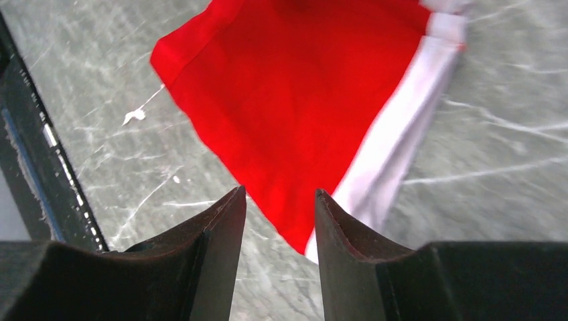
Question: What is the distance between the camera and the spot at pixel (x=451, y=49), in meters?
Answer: roughly 0.174 meters

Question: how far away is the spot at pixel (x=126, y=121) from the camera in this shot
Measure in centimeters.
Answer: roughly 30.5 centimeters

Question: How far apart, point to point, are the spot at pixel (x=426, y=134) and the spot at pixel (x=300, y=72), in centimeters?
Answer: roughly 10.1 centimeters

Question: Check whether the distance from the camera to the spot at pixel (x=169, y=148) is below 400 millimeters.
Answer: yes

